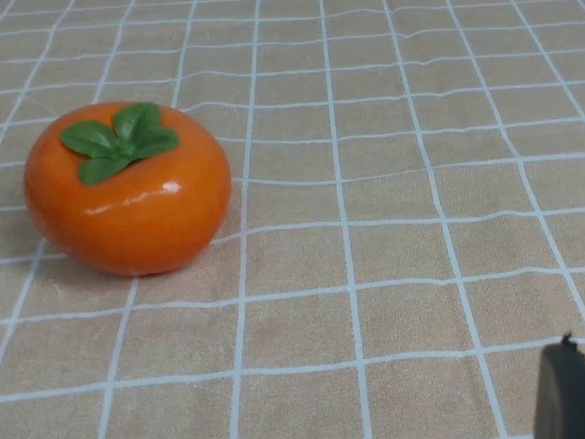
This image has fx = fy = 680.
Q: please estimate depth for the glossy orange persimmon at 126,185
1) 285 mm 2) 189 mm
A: 1
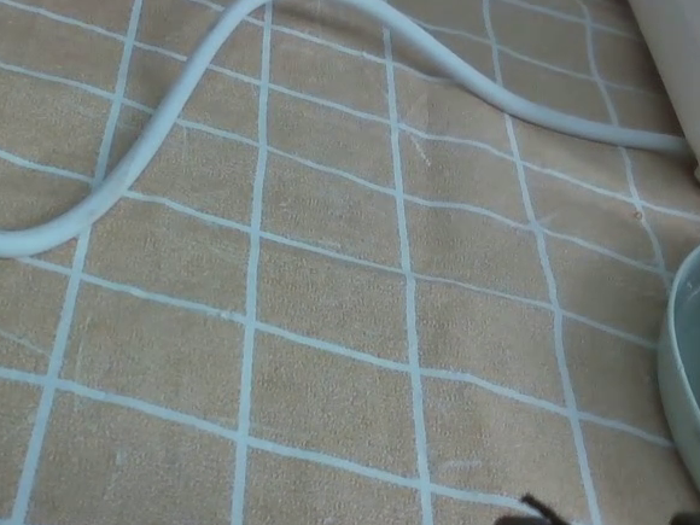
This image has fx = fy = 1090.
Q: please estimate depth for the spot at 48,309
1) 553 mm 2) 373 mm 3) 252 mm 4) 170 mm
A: 3
